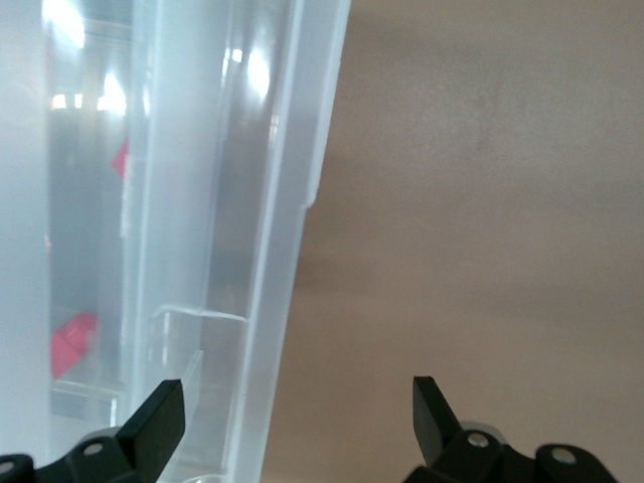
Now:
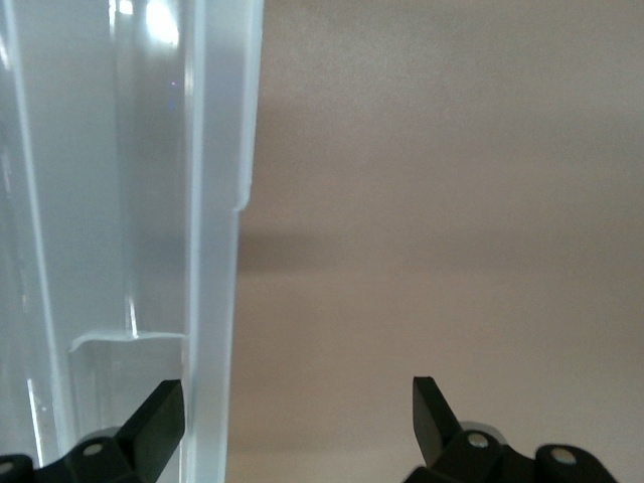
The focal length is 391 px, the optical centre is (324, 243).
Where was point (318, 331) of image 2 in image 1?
[560, 381]
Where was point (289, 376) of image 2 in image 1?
[521, 424]
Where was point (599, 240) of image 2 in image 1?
out of view
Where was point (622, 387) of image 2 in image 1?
out of view
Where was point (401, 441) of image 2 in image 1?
out of view
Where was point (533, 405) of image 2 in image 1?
out of view
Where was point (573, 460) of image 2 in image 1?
on the gripper
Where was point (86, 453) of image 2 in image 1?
on the gripper
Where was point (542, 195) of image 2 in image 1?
out of view
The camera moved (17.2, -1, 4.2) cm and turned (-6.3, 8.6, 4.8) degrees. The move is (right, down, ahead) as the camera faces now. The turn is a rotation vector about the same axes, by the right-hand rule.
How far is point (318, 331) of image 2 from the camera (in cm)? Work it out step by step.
In image 1: (560, 381)
Lens distortion: small
With the camera's turn undone = (560, 381) rotated by (6.3, -8.6, -4.8) degrees = (489, 310)
Shift in x = 489 - 318 = 171 px
Pixels from centre = 489 - 324 = 165 px
Depth = (focal length * move right - pixels from centre * move ahead) / shift = (391 * 17.2 - 165 * 4.2) / 171 = (6725.2 - 693) / 171 = 6032.2 / 171 = 35.3 cm
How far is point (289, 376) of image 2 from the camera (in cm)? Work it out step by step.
In image 1: (521, 424)
Lens distortion: small
With the camera's turn undone = (521, 424) rotated by (6.3, -8.6, -4.8) degrees = (457, 352)
Shift in x = 457 - 289 = 168 px
Pixels from centre = 457 - 324 = 133 px
Depth = (focal length * move right - pixels from centre * move ahead) / shift = (391 * 17.2 - 133 * 4.2) / 168 = (6725.2 - 558.6) / 168 = 6166.6 / 168 = 36.7 cm
